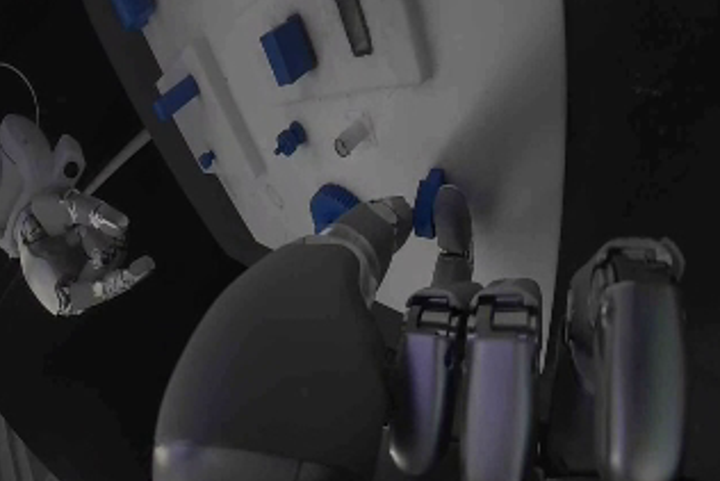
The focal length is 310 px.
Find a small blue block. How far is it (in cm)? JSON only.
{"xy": [290, 55], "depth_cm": 12.7}
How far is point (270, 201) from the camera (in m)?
0.31
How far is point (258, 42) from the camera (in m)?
0.15
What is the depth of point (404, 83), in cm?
11.7
